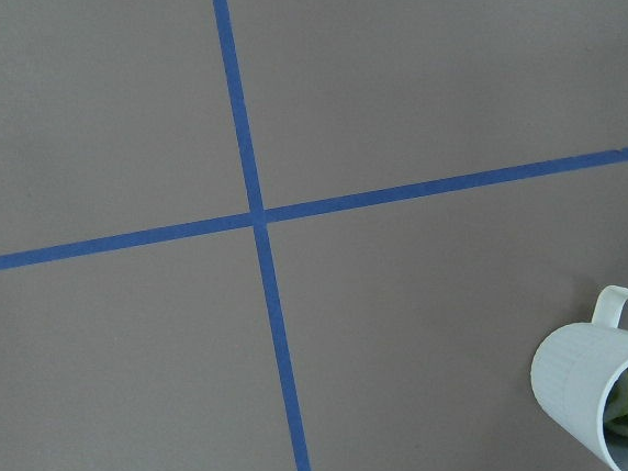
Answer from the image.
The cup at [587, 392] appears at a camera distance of 28.8 centimeters.
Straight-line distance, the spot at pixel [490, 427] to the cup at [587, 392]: 9.8 centimeters.
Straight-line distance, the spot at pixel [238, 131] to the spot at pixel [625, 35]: 29.1 centimeters.
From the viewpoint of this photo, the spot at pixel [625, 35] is 37.0 centimeters away.
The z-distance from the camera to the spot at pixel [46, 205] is 37.0 centimeters.
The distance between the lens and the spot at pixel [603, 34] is 37.0 centimeters.
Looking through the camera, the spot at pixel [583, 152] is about 36.9 centimeters away.
